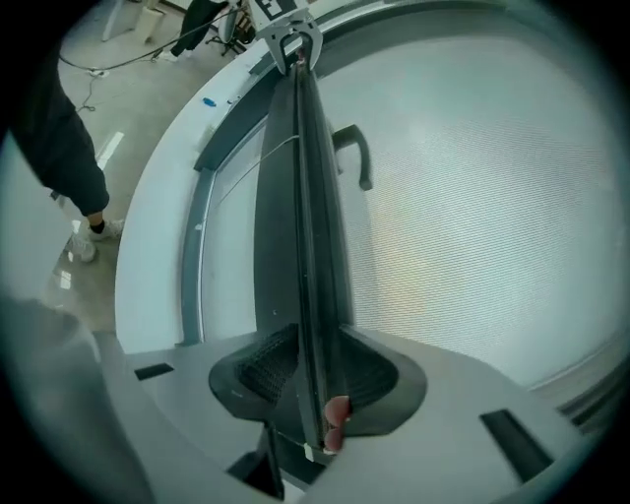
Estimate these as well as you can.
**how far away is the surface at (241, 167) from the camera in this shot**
48.7cm

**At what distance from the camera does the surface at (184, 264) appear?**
52.3cm

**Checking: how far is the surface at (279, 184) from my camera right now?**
16.1cm

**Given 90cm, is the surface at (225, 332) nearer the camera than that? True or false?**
true

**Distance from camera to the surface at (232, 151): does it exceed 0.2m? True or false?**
true

